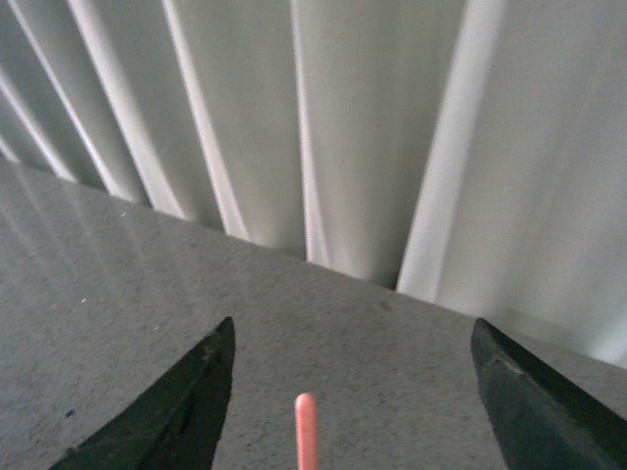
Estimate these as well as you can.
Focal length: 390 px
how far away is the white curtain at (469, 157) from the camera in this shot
11.8 inches
